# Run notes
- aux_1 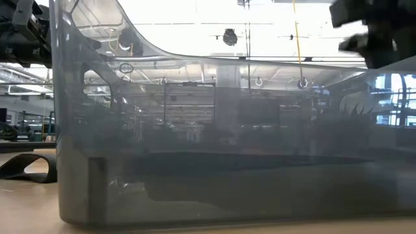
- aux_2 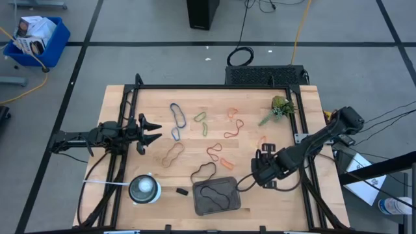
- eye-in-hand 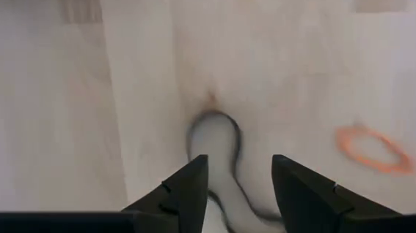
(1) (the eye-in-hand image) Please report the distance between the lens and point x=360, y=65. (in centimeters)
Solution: about 18.8 cm
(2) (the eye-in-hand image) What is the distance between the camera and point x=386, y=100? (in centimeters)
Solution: about 19.5 cm
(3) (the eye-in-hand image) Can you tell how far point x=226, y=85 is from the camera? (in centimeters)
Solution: about 18.0 cm
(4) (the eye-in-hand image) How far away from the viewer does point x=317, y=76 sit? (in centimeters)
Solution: about 18.6 cm
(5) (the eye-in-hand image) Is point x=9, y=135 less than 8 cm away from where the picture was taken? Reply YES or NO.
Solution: NO
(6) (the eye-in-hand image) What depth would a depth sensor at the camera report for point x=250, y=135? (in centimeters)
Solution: about 18.8 cm
